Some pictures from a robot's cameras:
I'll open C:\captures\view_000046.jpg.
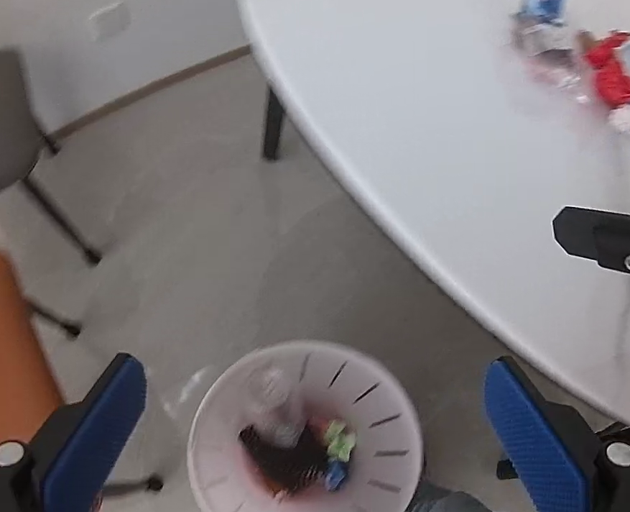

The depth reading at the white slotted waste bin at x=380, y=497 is 0.472 m.
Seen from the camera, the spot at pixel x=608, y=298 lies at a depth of 0.296 m.
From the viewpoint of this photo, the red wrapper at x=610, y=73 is 0.369 m away.
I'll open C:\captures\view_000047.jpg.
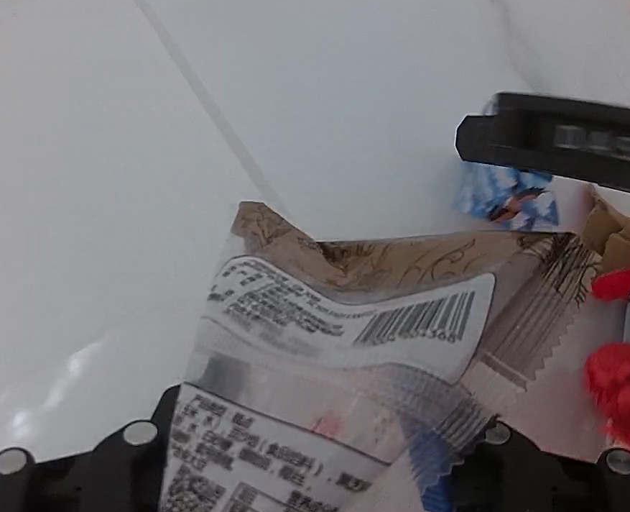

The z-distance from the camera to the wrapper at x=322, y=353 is 0.076 m.
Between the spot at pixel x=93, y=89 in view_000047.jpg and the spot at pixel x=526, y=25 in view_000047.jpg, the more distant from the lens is the spot at pixel x=526, y=25 in view_000047.jpg.
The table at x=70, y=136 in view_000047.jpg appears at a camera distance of 0.197 m.
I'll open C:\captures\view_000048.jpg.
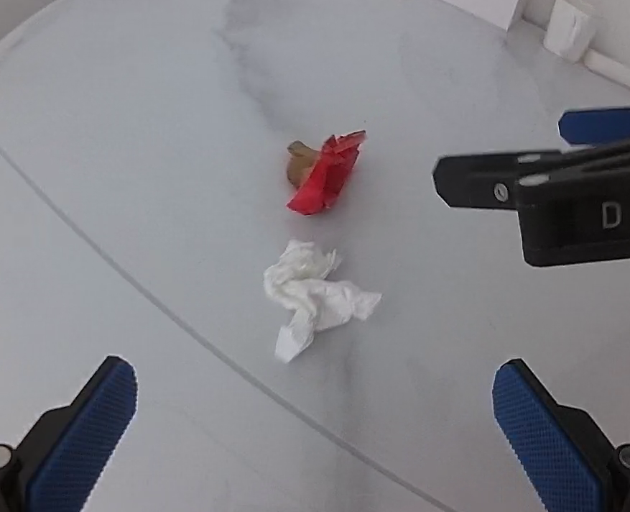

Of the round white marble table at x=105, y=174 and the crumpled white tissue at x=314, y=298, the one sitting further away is the round white marble table.
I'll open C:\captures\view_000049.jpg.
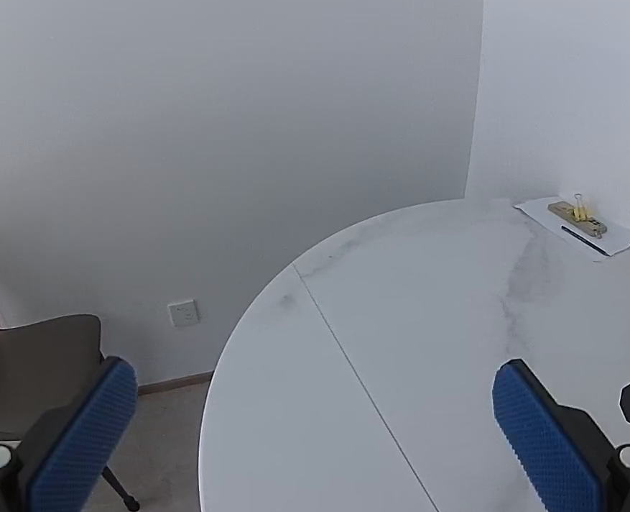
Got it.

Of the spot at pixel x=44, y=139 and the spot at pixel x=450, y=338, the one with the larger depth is the spot at pixel x=44, y=139.
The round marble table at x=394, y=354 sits 0.632 m from the camera.
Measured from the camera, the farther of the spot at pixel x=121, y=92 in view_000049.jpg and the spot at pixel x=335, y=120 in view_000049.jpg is the spot at pixel x=335, y=120 in view_000049.jpg.
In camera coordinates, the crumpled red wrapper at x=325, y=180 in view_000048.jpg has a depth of 0.323 m.
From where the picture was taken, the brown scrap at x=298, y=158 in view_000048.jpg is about 0.363 m away.
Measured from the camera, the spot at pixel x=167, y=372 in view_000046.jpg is 0.957 m away.
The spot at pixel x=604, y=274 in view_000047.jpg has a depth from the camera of 0.211 m.
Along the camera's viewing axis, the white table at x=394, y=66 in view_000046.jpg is 0.374 m out.
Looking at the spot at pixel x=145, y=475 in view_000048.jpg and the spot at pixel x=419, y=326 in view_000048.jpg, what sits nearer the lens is the spot at pixel x=145, y=475 in view_000048.jpg.
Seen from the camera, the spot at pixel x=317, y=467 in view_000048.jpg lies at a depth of 0.244 m.
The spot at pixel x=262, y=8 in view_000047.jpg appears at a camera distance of 0.260 m.
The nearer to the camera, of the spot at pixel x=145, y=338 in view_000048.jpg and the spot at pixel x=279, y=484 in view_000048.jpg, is the spot at pixel x=279, y=484 in view_000048.jpg.
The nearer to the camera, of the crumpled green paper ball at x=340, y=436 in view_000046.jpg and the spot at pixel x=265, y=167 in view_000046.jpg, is the crumpled green paper ball at x=340, y=436 in view_000046.jpg.
